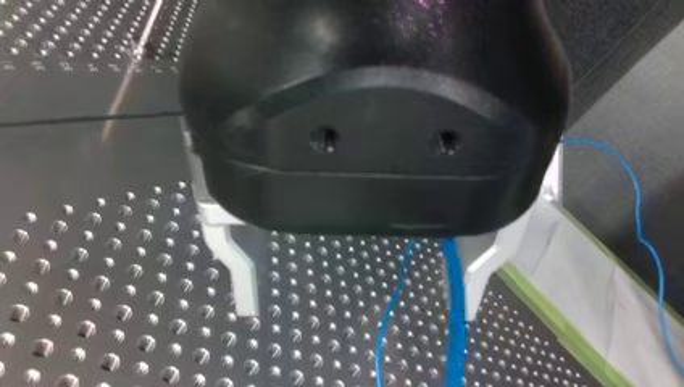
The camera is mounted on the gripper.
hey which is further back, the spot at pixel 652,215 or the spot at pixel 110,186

Of the spot at pixel 652,215 and the spot at pixel 110,186, the more distant from the viewpoint is the spot at pixel 652,215.

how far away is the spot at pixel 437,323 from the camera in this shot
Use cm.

Measured from the camera, the spot at pixel 437,323 is 33.9 cm away.

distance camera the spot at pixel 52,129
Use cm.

The depth of the spot at pixel 52,129 is 27.2 cm.

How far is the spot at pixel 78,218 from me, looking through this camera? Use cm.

Measured from the camera, the spot at pixel 78,218 is 24.8 cm away.

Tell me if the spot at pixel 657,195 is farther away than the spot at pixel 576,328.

Yes.

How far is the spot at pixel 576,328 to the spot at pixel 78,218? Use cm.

The distance separating the spot at pixel 576,328 and the spot at pixel 78,218 is roughly 39.3 cm.

